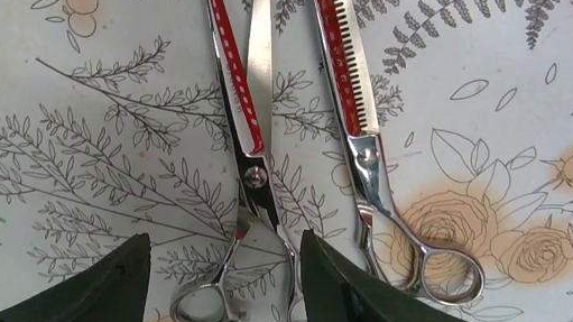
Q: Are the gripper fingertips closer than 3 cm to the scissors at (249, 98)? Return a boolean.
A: false
